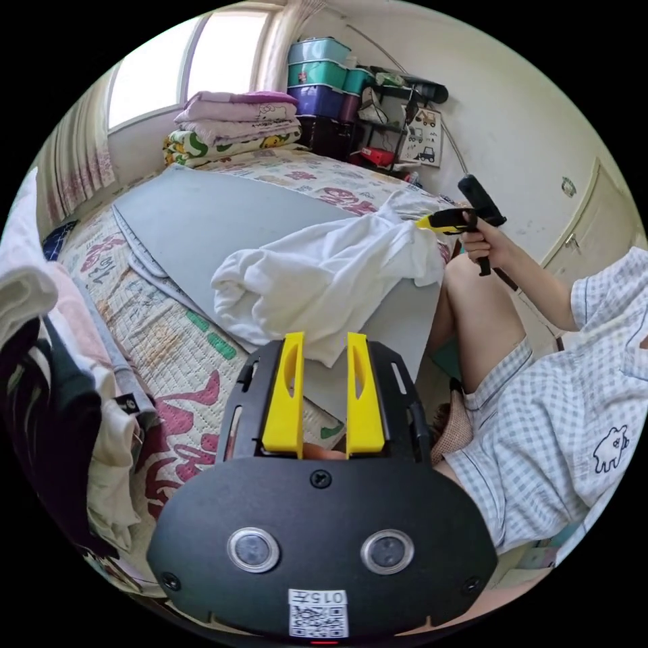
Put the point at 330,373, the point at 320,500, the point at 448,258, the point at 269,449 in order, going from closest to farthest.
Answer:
the point at 320,500 < the point at 269,449 < the point at 330,373 < the point at 448,258

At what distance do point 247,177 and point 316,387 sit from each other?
874 millimetres

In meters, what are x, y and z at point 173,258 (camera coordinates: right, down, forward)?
(-0.299, -0.142, 0.287)

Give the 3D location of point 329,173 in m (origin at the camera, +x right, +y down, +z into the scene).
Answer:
(0.019, -0.807, 0.778)

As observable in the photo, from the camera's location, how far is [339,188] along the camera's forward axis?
0.648 meters

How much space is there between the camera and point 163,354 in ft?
0.707

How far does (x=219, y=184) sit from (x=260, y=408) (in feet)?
2.719

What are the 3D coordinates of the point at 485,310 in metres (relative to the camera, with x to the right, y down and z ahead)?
(0.416, -0.053, 0.388)

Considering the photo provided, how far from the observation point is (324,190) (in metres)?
0.611

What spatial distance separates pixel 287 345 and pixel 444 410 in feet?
1.670

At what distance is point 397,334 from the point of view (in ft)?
0.900

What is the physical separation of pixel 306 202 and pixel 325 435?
56.7cm

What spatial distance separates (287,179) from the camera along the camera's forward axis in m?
0.633

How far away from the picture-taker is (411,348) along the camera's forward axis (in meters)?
0.266

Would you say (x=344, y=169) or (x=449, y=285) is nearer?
(x=449, y=285)

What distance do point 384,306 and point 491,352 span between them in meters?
0.337

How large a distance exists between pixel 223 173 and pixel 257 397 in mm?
1081

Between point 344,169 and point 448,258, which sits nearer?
point 448,258

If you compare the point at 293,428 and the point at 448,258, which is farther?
the point at 448,258

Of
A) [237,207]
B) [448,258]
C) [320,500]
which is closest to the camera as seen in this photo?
[320,500]

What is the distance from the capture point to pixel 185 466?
140 mm

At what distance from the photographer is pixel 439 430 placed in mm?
378

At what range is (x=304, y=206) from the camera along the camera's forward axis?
456mm
